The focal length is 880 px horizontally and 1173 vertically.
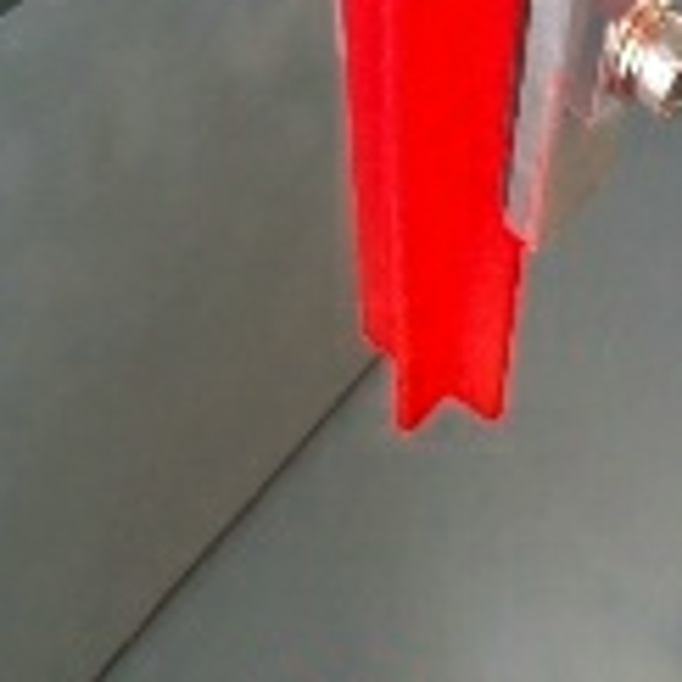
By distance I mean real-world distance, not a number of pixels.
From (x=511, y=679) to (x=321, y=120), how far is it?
0.755 feet

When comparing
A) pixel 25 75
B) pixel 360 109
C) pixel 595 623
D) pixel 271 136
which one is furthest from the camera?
pixel 271 136

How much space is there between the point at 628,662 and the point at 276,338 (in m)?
0.209

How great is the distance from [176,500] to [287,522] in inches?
2.24

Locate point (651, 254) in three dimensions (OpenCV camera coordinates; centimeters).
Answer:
(18.7, -3.9, 51.2)

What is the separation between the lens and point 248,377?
0.448m

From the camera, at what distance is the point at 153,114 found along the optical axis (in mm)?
419

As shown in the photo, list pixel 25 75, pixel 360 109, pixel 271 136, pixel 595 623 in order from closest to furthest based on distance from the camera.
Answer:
1. pixel 360 109
2. pixel 25 75
3. pixel 595 623
4. pixel 271 136

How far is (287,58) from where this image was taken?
17.71 inches

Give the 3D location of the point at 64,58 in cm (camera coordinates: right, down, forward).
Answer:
(-12.4, -9.5, 39.8)

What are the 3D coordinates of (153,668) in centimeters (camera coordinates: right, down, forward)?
(-8.7, 11.5, 42.4)

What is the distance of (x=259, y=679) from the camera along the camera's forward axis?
0.418 meters

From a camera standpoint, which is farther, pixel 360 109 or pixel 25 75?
pixel 25 75

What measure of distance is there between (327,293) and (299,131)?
2.58 inches

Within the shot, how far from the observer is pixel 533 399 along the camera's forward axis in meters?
0.474

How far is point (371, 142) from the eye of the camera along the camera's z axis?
0.153m

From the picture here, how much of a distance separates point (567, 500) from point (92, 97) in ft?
0.902

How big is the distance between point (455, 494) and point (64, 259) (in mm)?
209

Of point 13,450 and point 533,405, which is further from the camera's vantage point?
point 533,405

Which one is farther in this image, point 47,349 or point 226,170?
point 226,170

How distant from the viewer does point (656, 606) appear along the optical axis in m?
0.419

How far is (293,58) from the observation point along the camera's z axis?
451mm

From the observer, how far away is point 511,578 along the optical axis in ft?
1.412
